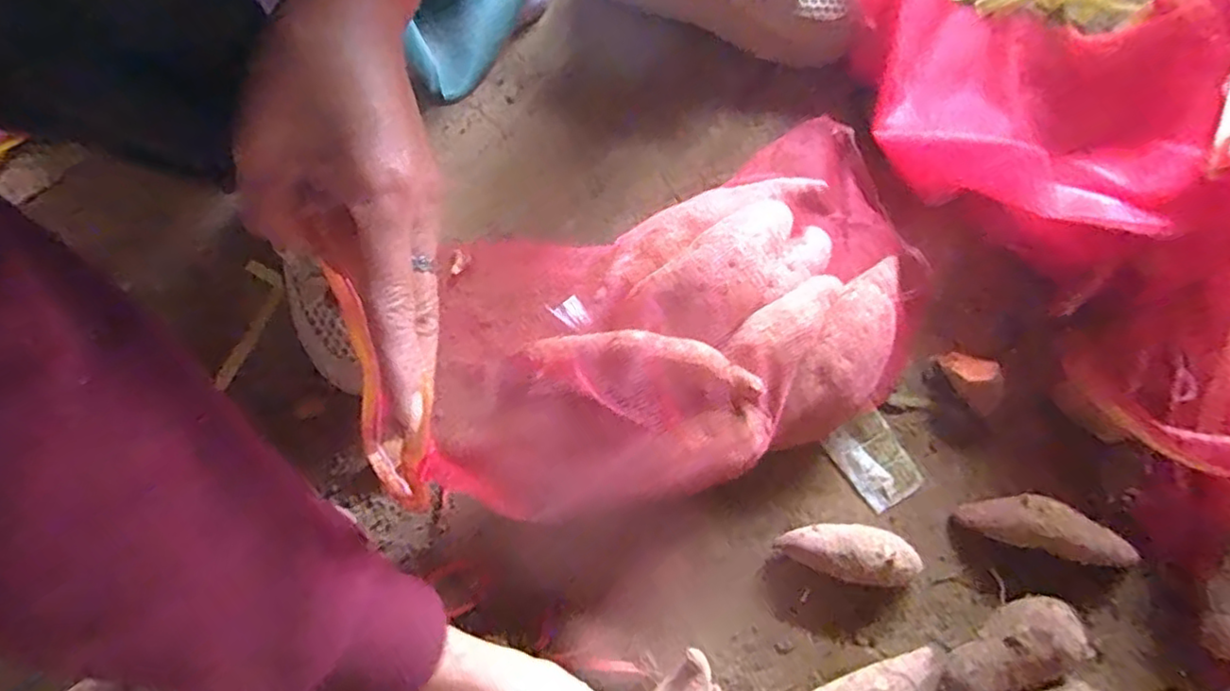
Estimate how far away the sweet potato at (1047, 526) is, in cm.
45.3
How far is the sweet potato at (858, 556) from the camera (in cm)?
44.9
